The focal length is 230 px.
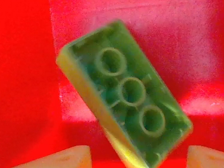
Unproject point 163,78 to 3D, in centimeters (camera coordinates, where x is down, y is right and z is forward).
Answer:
(-0.3, 2.8, 12.2)

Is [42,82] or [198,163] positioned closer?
[198,163]

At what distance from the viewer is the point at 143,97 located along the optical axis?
10.3 cm

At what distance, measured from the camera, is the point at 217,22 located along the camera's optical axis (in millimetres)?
111

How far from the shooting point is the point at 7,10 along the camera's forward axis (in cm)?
10.2

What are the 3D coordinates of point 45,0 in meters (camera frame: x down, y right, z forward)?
(-0.045, -0.035, 0.126)

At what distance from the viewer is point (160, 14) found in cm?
11.7

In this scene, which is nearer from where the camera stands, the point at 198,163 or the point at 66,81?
the point at 198,163

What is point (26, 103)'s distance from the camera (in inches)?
4.41

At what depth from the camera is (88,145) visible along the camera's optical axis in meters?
0.136

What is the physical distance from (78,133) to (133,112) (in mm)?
44

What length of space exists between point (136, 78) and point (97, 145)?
2.02 inches

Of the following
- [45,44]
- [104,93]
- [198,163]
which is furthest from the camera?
[45,44]

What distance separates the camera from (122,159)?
0.378 ft

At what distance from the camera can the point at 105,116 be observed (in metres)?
0.104

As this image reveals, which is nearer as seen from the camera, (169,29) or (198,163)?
(198,163)

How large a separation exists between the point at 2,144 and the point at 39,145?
2.3 cm

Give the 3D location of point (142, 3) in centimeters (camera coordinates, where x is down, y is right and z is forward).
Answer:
(-4.2, 1.6, 11.8)

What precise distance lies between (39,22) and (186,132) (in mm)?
91

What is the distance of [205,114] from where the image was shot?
0.121 m

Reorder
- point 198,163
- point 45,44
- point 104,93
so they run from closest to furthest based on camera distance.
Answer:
point 198,163
point 104,93
point 45,44
